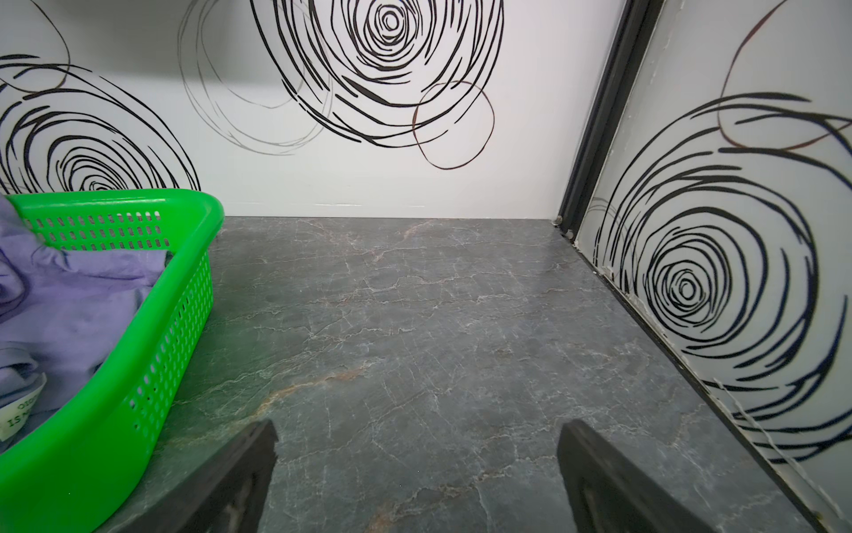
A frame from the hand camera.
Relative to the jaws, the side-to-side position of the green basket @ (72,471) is 0.160 m left.
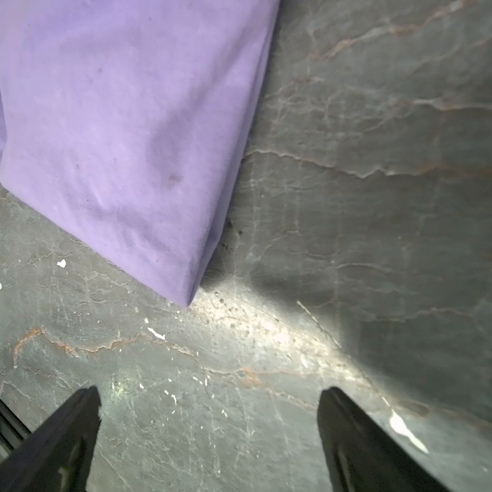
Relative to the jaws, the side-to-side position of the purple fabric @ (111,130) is 0.045 m left.
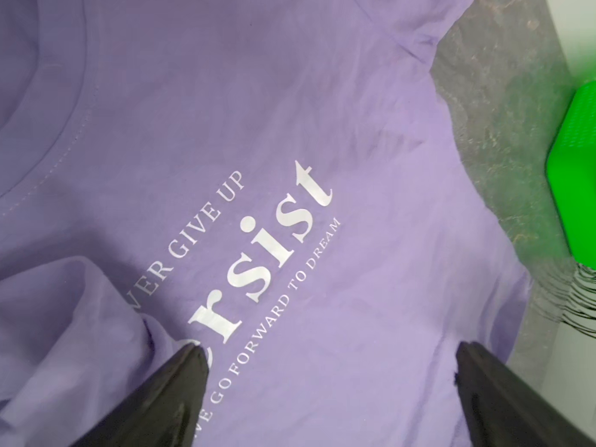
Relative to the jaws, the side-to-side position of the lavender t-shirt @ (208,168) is 0.075 m left.
